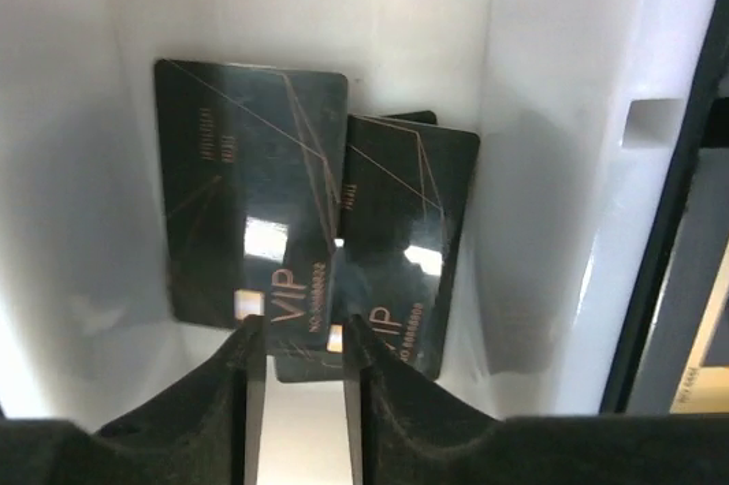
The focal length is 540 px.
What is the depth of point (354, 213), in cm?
15.8
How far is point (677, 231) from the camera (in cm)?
7.9
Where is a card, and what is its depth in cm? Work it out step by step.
Location: (250, 137)
Endpoints: (164, 198), (338, 212)
Span in pixels = √((338 − 164)² + (212 − 198)²) = 175 px
Actual span ≈ 5.3 cm
Depth = focal length × actual span ÷ span in pixels = 540 × 5.3 ÷ 175 = 16.4 cm
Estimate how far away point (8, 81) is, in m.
0.097
